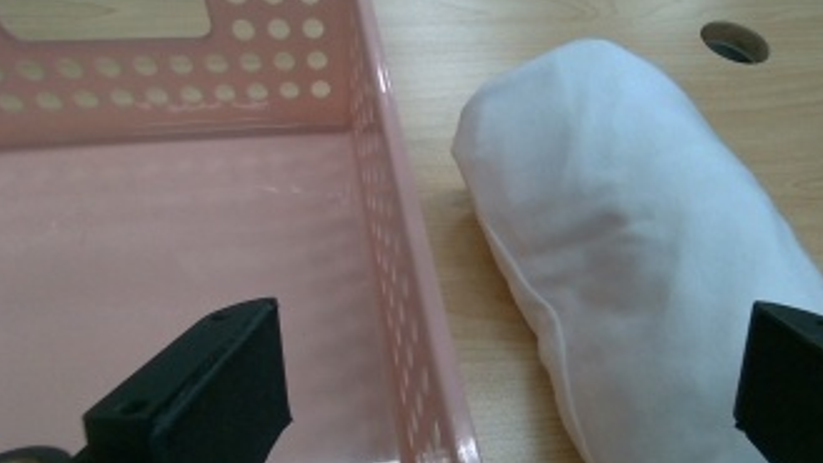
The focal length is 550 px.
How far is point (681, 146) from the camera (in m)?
0.18
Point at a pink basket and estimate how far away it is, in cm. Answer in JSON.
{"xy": [171, 173], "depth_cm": 25.6}
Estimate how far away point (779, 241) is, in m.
0.16
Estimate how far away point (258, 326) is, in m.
0.09
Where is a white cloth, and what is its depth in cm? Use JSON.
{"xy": [644, 241], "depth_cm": 16.9}
